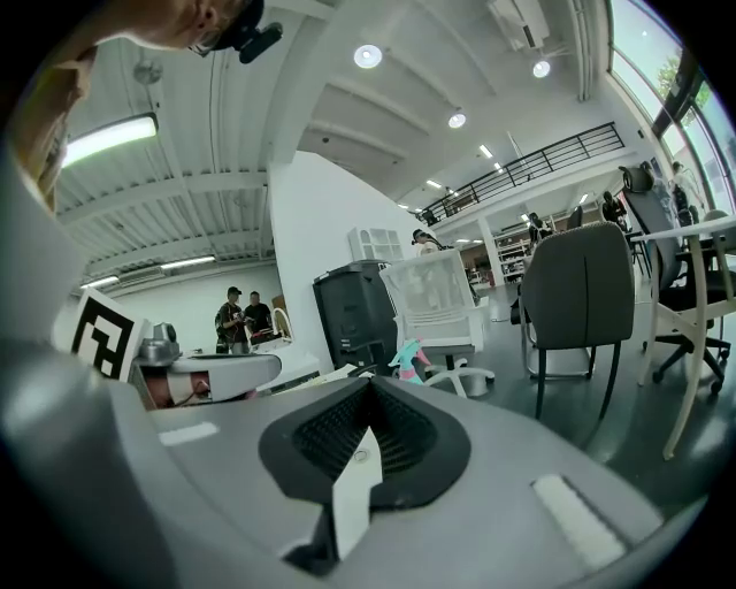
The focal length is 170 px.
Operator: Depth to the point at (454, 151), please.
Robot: roughly 171.7 inches
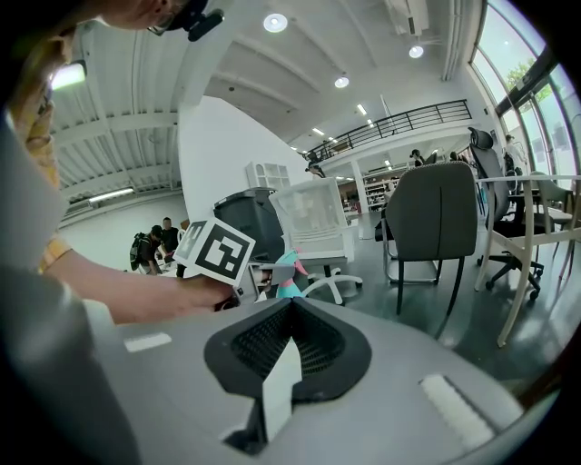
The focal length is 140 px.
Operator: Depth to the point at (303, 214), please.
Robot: roughly 33.9 inches
